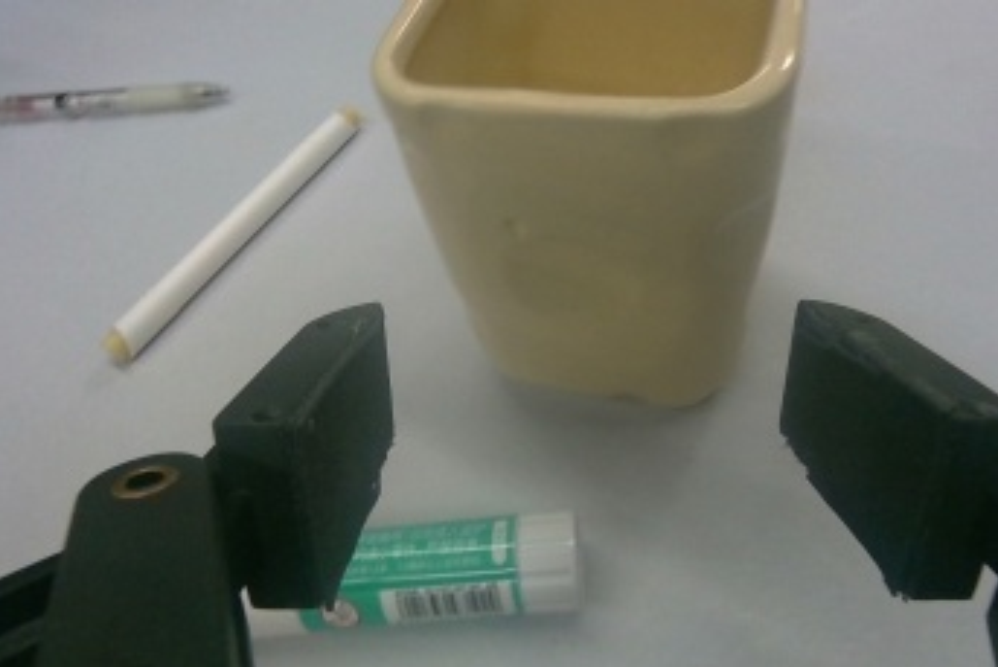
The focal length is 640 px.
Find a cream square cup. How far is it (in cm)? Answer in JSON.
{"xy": [589, 112], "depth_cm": 10.8}
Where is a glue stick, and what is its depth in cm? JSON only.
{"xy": [490, 566], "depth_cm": 15.1}
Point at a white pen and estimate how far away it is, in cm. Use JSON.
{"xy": [187, 94], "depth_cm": 32.2}
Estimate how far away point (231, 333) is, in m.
0.237
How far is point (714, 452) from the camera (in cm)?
18.5
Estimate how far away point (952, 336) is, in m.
0.194
